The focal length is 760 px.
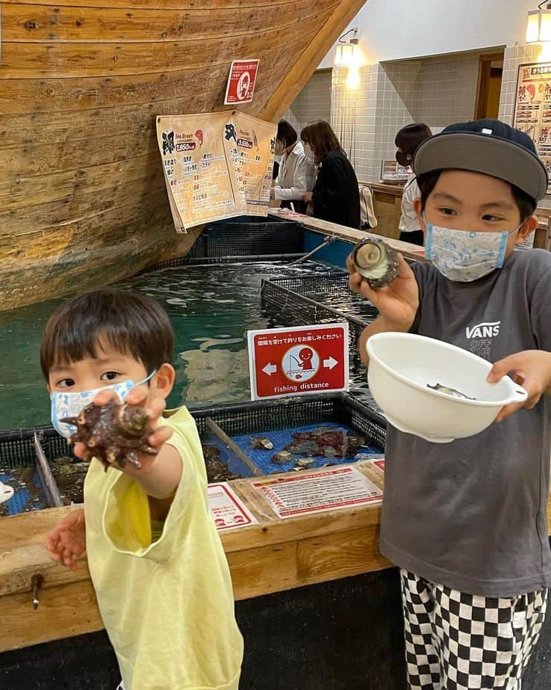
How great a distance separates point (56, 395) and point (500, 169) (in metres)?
0.82

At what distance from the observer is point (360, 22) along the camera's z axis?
11.4 m

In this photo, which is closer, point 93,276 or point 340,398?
point 340,398

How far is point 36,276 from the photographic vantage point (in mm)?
4541

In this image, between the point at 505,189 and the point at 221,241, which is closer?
the point at 505,189

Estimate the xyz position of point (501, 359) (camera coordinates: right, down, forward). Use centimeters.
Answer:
(37, 3, 126)

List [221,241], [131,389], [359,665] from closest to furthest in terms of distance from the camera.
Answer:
[131,389] → [359,665] → [221,241]

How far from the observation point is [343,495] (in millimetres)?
1619

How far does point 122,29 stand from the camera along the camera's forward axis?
353 centimetres

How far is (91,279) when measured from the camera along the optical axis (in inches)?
198

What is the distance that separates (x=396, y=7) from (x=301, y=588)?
34.2ft

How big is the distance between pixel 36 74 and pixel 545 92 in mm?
6314

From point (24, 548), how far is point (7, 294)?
133 inches

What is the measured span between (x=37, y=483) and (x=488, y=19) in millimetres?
8454

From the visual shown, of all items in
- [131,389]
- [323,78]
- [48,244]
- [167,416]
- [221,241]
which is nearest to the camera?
[131,389]

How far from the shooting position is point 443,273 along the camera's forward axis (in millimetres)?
1414

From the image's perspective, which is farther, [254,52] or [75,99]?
[254,52]

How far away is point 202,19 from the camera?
3.88 meters

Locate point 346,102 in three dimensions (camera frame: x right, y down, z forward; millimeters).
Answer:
(1104, -3746, 12055)

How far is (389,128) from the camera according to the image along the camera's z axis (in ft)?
37.0

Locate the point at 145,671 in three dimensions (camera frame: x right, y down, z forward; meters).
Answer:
(-0.20, 0.50, 1.12)

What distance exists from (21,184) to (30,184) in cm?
6

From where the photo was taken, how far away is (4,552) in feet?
4.32
